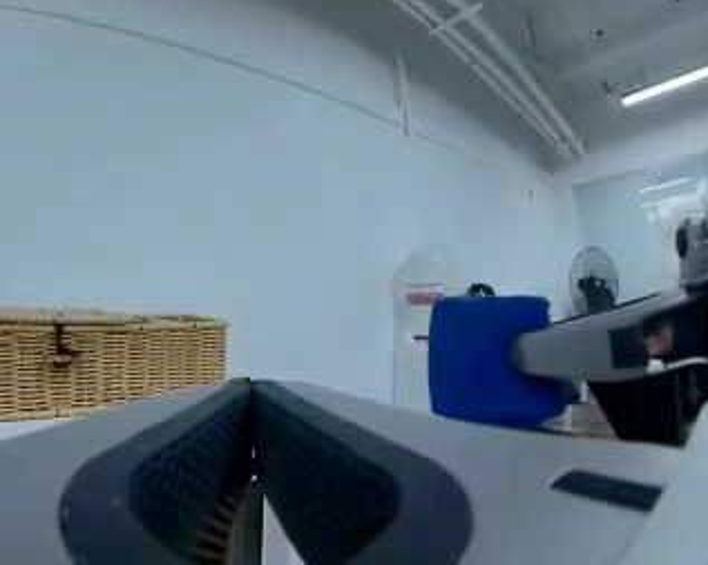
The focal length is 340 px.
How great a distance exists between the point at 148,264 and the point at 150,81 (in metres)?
0.753

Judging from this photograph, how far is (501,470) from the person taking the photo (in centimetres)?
6.6

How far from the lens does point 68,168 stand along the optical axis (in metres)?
0.797

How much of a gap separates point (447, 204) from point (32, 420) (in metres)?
2.544

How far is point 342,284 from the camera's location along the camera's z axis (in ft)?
5.433

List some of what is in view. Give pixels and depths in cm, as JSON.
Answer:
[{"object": "blue cloth", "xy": [496, 358], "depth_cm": 20.4}]

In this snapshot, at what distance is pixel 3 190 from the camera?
64.7cm

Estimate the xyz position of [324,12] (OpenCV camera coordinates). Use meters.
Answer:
(-0.087, -1.750, 1.795)

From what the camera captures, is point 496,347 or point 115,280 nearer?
point 496,347

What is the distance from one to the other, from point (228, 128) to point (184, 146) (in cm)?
23.6

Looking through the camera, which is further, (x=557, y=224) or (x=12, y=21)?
(x=557, y=224)

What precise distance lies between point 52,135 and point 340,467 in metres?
1.291

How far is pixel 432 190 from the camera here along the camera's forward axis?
2.333 meters

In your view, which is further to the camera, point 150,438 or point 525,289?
point 525,289

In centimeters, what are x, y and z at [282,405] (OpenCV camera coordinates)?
(-1.9, 3.5, 9.4)

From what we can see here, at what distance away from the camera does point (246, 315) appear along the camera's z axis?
128.3cm

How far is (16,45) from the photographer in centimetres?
60.7

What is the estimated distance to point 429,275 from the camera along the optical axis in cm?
183.4
